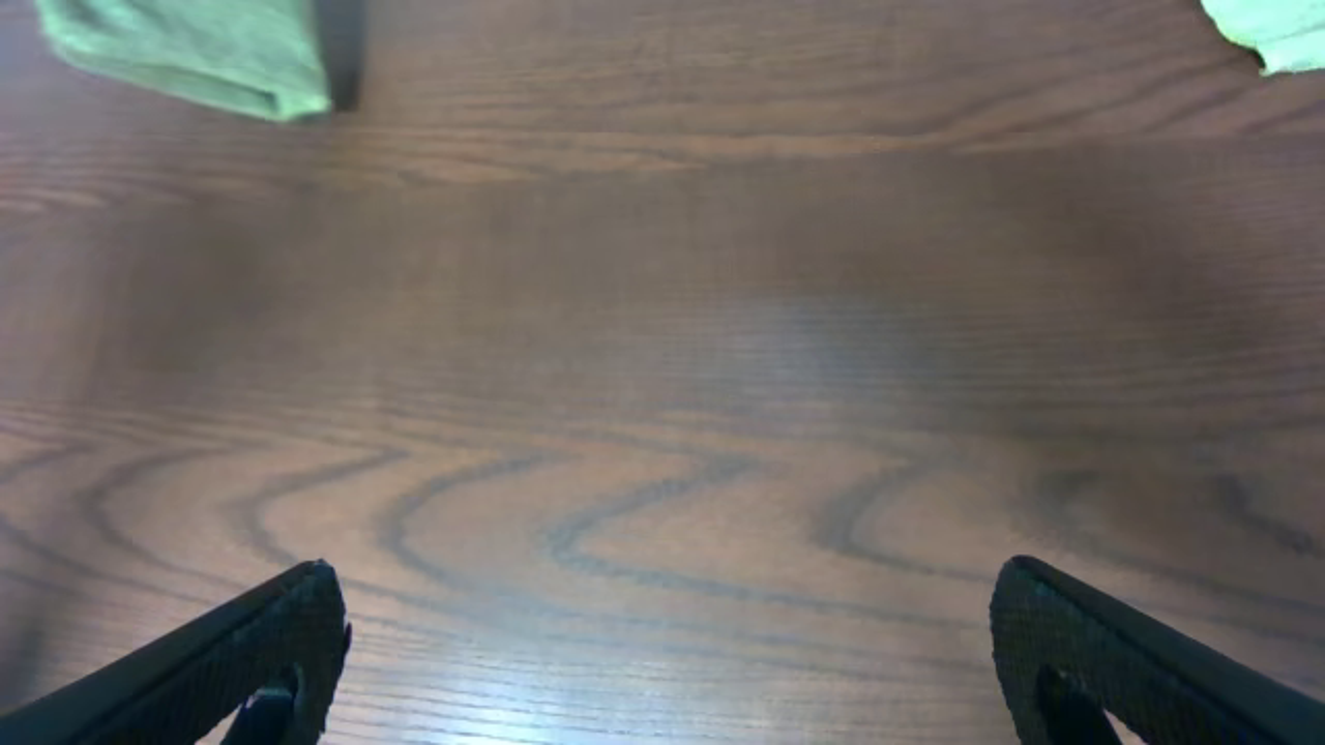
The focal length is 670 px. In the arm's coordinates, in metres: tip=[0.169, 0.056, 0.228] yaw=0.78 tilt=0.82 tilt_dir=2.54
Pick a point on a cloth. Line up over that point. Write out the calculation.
Cloth: pixel (222, 52)
Where the gripper would land: (761, 628)
Offset right in the image ≈ -0.288 m
Offset up in the image ≈ 0.312 m
Image right, in the arm's axes = (cos(yaw), sin(yaw)) = (cos(0.78), sin(0.78)) = (0.711, 0.703)
Image up, in the arm's axes = (-sin(yaw), cos(yaw)) = (-0.703, 0.711)
Move = offset right * image right + offset up * image up = -0.288 * (0.711, 0.703) + 0.312 * (-0.703, 0.711) = (-0.424, 0.019) m
New position = tip + move = (0.169, 0.056) + (-0.424, 0.019) = (-0.255, 0.075) m
Distance to move = sqrt((-0.424)^2 + 0.019^2) = 0.424 m
Lined up already (within 0.02 m)? 0.424 >= 0.02, so no
